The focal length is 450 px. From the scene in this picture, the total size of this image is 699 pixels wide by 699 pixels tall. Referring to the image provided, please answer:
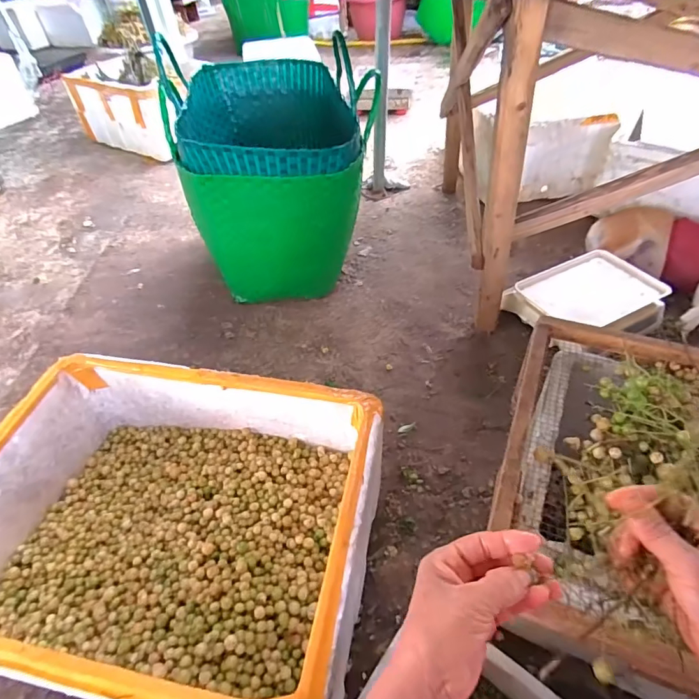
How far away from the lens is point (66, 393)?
775 mm

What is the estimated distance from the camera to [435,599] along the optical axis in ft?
0.961

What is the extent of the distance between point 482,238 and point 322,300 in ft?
1.634

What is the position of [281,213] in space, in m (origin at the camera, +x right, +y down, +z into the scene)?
(-0.165, -0.331, 1.087)

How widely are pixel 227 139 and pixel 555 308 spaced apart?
3.634 feet

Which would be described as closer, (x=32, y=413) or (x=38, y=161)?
(x=32, y=413)

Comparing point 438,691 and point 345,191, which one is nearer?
point 438,691

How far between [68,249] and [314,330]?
0.906 meters

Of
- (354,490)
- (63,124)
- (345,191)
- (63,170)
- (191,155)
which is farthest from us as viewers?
(63,124)

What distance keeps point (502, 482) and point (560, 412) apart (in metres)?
0.169

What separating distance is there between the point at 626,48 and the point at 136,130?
173.6 centimetres

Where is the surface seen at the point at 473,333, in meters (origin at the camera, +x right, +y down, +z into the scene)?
(0.328, -0.043, 1.181)

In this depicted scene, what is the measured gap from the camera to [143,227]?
5.152 ft

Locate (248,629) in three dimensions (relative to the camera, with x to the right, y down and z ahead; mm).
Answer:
(-127, 352, 561)

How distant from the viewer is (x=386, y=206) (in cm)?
162.2

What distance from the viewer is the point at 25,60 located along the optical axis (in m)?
2.070

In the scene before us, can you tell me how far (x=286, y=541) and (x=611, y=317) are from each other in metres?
1.016

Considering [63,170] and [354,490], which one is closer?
[354,490]

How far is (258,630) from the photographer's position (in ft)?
1.837

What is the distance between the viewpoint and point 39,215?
1.611 meters

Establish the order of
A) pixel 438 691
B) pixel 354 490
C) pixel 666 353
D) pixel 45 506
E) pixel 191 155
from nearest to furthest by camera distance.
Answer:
1. pixel 438 691
2. pixel 354 490
3. pixel 666 353
4. pixel 45 506
5. pixel 191 155

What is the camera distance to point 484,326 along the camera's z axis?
1.150m

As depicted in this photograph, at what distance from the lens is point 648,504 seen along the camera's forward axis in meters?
0.317
